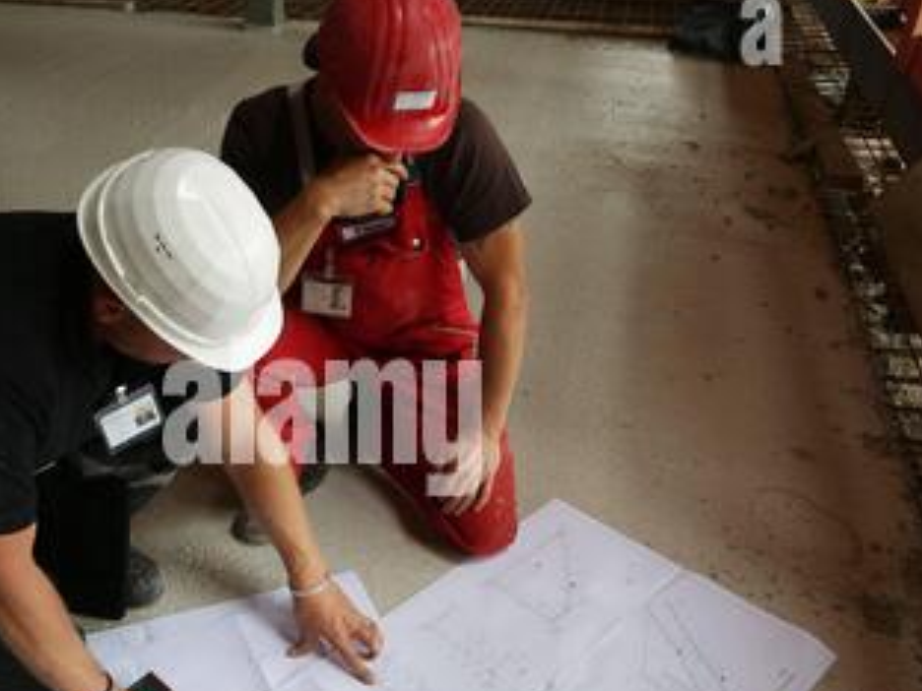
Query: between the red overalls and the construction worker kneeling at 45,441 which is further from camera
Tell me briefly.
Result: Looks like the red overalls.
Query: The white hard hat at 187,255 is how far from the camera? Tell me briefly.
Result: Around 126 centimeters.
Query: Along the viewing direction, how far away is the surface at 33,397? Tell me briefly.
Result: Maybe 130 centimeters.
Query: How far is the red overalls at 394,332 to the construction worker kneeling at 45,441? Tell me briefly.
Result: About 82 centimeters apart.
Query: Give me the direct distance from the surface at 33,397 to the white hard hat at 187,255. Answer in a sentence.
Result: The distance is about 24 centimeters.
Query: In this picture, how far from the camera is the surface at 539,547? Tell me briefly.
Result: Maybe 193 centimeters.
